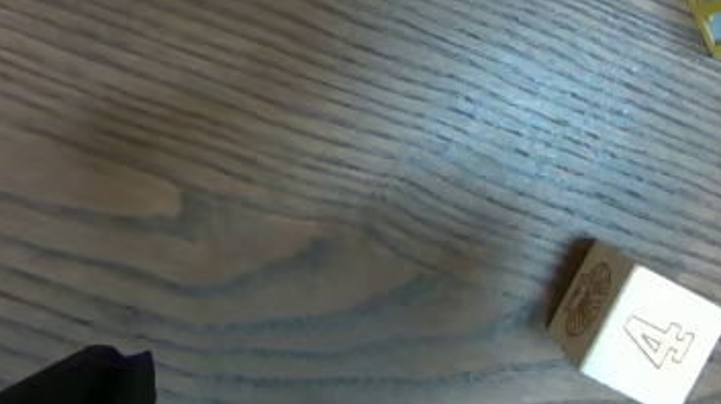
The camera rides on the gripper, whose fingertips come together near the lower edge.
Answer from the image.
(1) The pale block at (638,327) is to the right of the end effector, true?
A. Yes
B. No
Solution: A
(2) would 2 cm of forward travel leave the gripper short of the pale block at (638,327)
A. No
B. Yes
Solution: B
